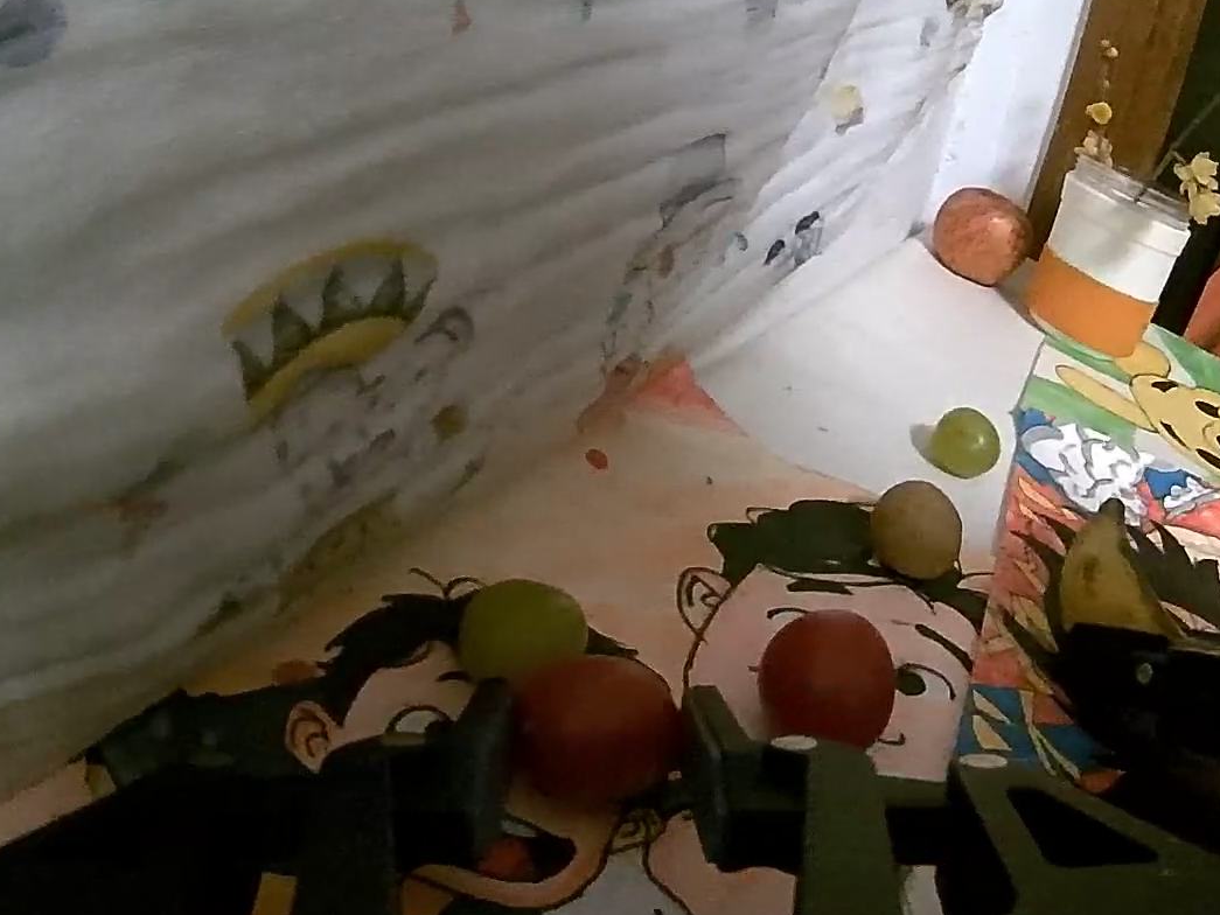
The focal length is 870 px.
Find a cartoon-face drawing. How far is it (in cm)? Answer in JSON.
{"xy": [793, 560], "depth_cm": 24.2}
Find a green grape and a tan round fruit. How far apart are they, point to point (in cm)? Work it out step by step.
Green grape: pixel (520, 628), depth ~ 17.3 cm
Tan round fruit: pixel (915, 523), depth ~ 23.6 cm
Gap across the image ~ 10.8 cm
Depth gap = 23.6 - 17.3 = 6.3 cm
Distance = sqrt(gap across the image**2 + depth gap**2) = sqrt(10.8**2 + 6.3**2) = 12.5 cm
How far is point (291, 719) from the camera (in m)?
0.160
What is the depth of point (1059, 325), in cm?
45.9
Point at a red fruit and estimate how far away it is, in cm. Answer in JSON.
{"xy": [824, 676], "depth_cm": 17.3}
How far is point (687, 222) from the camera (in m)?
0.195
